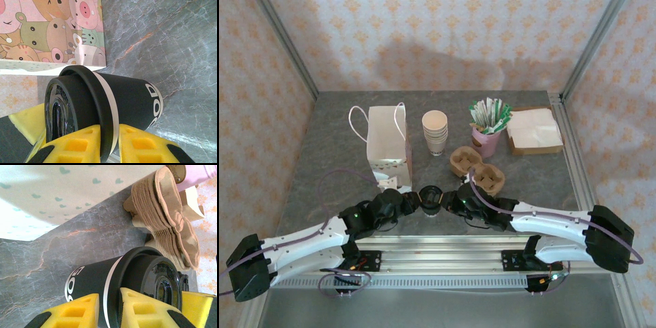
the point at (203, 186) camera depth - 67.8 centimetres
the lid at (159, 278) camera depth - 11.8 centimetres
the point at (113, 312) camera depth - 8.8 centimetres
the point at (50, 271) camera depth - 16.9 centimetres
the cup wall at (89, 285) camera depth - 12.3 centimetres
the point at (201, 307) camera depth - 11.7 centimetres
